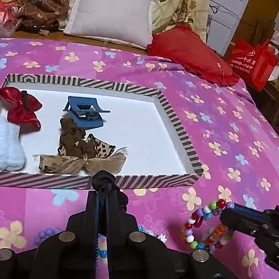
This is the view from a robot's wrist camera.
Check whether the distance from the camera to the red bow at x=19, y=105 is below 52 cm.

Yes.

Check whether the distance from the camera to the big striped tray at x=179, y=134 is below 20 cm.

No.

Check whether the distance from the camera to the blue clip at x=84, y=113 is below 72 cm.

Yes.

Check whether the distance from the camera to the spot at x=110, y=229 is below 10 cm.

Yes.

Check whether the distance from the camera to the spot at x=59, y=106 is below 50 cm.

Yes.

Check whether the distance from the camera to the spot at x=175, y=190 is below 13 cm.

No.

